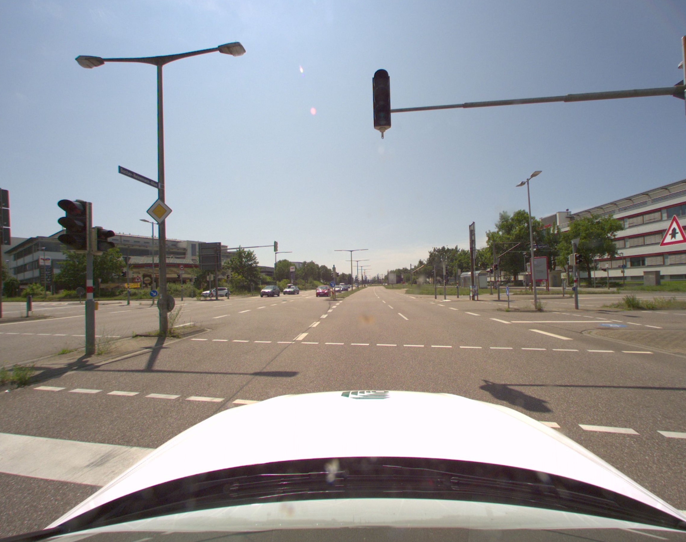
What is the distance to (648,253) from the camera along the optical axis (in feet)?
134

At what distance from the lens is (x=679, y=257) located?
36.9m

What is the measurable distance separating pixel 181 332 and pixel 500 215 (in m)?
63.1

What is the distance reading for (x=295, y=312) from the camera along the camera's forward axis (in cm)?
1707

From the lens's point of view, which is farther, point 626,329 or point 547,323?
point 547,323

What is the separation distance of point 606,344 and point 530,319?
474 centimetres

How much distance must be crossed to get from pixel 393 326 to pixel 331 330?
226cm

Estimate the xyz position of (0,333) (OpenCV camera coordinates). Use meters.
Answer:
(-11.85, 2.16, 10.81)

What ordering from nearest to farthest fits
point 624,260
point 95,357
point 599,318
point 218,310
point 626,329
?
point 95,357
point 626,329
point 599,318
point 218,310
point 624,260

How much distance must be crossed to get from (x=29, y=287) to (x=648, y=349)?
87.8 m

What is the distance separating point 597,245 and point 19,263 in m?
133

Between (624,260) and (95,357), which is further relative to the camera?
(624,260)

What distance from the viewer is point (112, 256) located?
48393mm

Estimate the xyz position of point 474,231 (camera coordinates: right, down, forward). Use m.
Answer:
(11.35, -3.38, 24.40)

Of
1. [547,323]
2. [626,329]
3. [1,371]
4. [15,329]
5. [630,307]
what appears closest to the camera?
[1,371]

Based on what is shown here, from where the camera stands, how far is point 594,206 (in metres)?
54.4

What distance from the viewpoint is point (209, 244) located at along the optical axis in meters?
35.0

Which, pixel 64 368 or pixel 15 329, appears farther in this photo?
pixel 15 329

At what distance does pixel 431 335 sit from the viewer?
825cm

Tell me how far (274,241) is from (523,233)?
5133cm

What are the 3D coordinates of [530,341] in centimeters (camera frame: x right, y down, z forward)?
(489, 181, 717)

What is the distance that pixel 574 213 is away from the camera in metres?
59.3

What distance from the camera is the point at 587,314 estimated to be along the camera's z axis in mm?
12252
